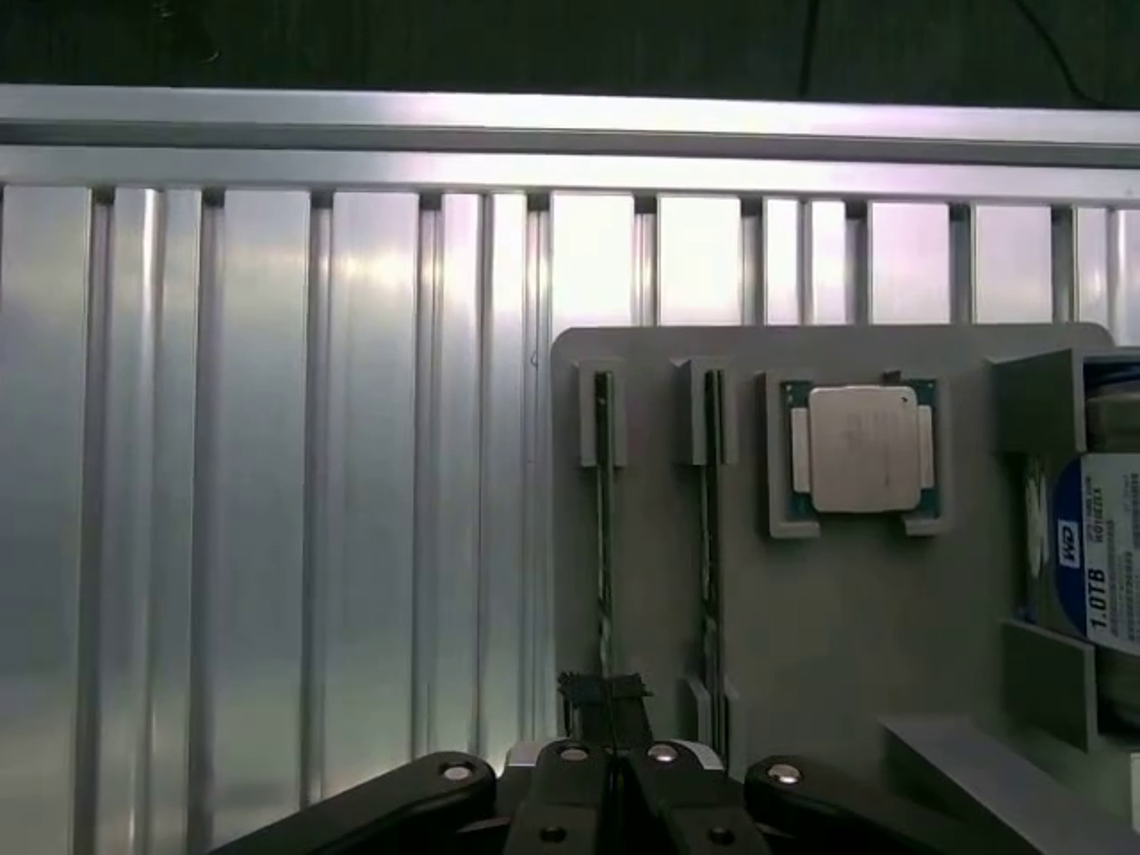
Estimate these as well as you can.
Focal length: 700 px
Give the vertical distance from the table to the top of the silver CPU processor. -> 2.4 cm
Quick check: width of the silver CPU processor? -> 4.9 cm
